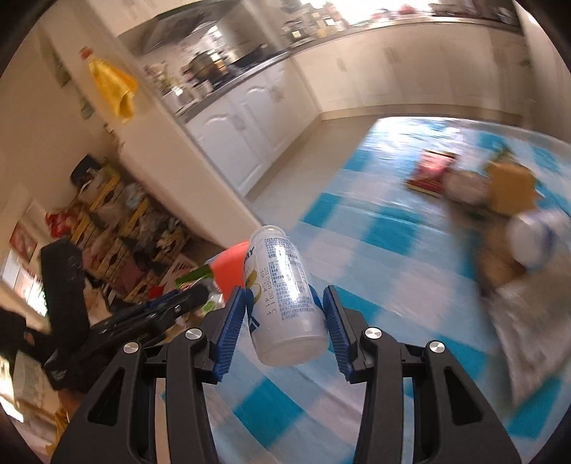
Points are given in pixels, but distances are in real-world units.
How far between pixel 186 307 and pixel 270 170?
1.519 meters

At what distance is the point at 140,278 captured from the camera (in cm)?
115.5

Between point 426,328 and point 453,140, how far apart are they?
29.6 cm

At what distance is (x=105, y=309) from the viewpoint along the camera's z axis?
43.31 inches

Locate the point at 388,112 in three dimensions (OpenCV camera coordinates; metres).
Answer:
(0.833, -1.030, 1.467)

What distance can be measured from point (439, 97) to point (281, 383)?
183.9 centimetres

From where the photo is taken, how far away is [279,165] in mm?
1639

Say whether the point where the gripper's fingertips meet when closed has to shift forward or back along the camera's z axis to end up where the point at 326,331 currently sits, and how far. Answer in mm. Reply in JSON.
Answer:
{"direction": "back", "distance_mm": 28}

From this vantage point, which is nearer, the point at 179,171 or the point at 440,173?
the point at 440,173

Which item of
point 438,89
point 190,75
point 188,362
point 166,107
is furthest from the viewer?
point 190,75

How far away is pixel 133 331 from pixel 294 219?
113.9 centimetres

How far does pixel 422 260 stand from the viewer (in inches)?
7.17

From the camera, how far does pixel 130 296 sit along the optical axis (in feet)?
3.674

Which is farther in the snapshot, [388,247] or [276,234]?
[388,247]

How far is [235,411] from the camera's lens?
163 mm

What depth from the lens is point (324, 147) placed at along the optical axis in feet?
5.209

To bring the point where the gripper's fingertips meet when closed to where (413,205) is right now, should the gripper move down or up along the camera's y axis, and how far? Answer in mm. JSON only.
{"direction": "up", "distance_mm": 73}

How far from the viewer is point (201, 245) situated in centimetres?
149.2

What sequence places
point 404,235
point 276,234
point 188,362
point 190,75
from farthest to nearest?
point 190,75, point 404,235, point 276,234, point 188,362

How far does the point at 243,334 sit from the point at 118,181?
1.402 metres

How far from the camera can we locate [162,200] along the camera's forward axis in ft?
3.724

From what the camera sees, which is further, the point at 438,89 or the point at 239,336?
the point at 438,89

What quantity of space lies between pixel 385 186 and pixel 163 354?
28.8 cm

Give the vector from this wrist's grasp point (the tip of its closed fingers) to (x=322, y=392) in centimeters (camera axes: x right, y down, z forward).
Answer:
(2.9, 9.4, 2.0)

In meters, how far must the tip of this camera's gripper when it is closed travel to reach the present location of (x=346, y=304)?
0.089

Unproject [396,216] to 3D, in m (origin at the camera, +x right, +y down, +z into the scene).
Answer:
(0.124, -0.024, 0.228)

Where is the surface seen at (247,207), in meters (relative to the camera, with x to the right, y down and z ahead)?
(-0.211, -0.154, 1.158)
